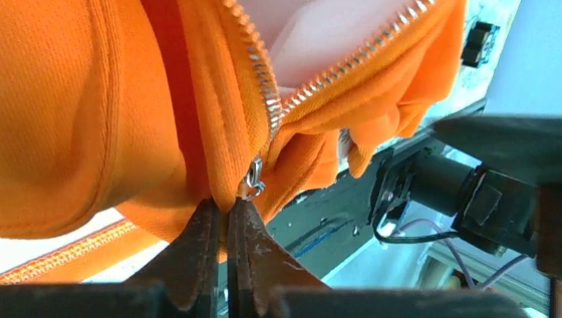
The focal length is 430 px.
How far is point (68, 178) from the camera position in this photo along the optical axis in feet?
0.35

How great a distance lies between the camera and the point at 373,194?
46.9cm

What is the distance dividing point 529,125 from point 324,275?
33.6cm

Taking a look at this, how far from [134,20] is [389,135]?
28.4 centimetres

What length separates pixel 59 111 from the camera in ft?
0.32

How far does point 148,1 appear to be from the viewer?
10.4 cm

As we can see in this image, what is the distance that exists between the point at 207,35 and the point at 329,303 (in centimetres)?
8.1

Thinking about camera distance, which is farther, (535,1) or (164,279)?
(535,1)

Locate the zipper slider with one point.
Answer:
(253, 178)

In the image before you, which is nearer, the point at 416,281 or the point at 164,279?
the point at 164,279

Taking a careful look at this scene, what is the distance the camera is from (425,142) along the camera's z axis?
53.4 cm

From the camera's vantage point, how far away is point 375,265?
597 mm

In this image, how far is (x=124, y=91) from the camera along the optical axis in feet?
0.34

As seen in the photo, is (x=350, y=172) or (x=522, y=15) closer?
(x=350, y=172)

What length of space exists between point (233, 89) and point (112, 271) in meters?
0.14

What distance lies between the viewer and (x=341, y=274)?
0.49 metres

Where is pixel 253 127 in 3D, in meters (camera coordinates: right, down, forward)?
(-0.008, -0.009, 0.119)

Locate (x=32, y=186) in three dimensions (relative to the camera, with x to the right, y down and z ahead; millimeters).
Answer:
(-63, 7, 102)
